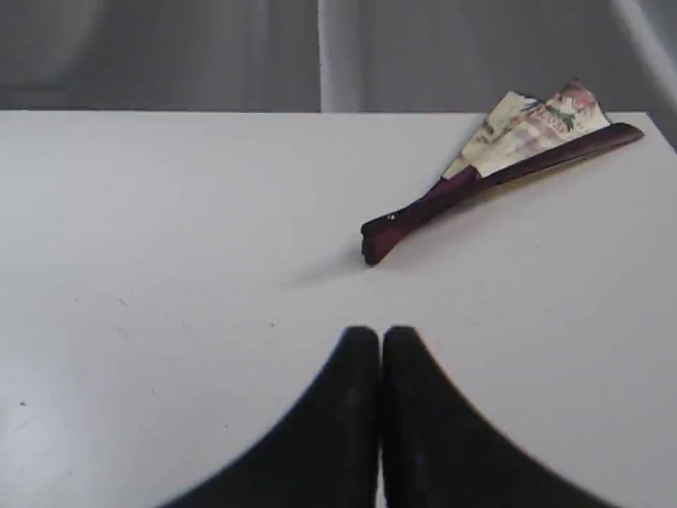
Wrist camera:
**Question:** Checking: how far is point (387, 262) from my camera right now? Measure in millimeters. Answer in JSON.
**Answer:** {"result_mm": 462}

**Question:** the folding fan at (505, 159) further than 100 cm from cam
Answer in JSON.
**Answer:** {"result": false}

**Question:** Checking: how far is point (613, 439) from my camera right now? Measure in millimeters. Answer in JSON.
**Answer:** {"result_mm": 330}

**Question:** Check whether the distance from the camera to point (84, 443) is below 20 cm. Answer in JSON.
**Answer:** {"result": false}

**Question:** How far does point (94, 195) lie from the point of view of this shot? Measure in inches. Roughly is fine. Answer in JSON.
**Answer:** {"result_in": 22}

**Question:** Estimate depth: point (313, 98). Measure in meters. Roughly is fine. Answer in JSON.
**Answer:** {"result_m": 1.05}

